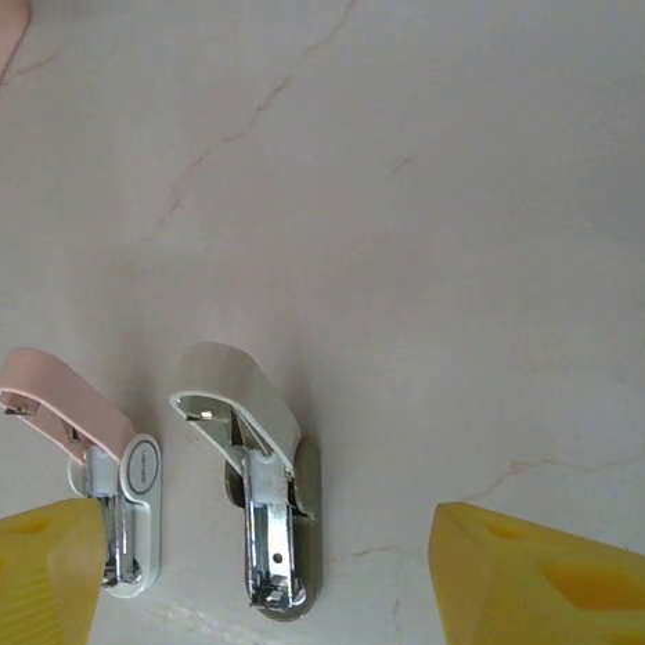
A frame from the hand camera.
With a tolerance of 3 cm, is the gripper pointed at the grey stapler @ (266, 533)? nope
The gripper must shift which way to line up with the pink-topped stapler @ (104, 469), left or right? left
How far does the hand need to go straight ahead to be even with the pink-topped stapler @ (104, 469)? 9.2 cm
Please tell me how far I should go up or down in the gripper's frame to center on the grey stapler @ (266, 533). 7.3 cm down
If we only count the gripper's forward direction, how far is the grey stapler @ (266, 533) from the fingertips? 6.6 cm
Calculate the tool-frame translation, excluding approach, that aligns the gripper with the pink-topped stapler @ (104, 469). 6.2 cm left, then 6.8 cm down
